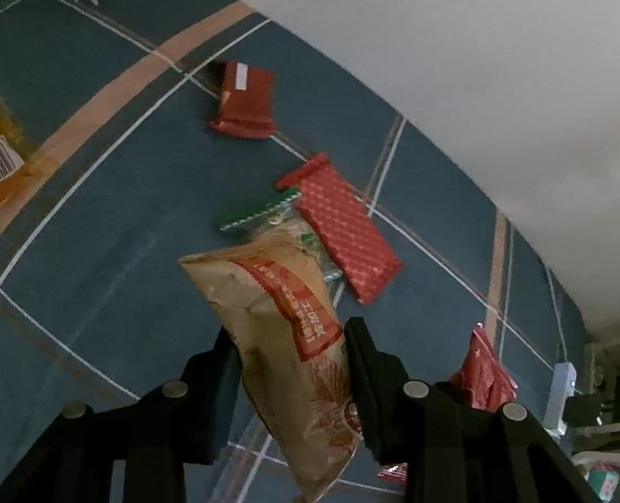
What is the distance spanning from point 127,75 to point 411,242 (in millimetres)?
296

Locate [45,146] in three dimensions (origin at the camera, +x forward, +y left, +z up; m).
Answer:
(0.174, 0.183, 0.072)

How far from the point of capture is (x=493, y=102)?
1.054 ft

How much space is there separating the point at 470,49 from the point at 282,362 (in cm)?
35.9

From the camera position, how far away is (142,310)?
18.5 centimetres

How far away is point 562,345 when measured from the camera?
0.453m

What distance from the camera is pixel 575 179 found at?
34.4 centimetres

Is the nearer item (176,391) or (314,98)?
(176,391)

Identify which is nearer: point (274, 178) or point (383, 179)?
point (274, 178)

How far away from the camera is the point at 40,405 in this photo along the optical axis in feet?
0.438

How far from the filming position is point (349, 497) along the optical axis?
0.210 metres

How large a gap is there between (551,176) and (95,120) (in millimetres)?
508

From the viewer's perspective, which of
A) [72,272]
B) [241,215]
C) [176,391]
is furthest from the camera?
[241,215]

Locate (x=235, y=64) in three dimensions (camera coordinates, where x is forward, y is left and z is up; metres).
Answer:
(0.245, 0.061, 0.155)

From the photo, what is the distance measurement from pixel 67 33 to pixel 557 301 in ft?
2.526

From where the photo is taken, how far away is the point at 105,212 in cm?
18.8

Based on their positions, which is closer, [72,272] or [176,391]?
[176,391]

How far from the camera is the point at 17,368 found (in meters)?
0.132

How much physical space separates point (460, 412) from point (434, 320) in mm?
244

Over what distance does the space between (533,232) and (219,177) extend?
468 mm

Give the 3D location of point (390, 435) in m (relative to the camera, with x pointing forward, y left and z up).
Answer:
(0.068, -0.019, -0.042)

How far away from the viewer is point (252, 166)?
0.830 feet

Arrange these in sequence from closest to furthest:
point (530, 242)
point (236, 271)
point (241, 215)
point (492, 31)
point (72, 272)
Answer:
point (236, 271), point (72, 272), point (241, 215), point (492, 31), point (530, 242)
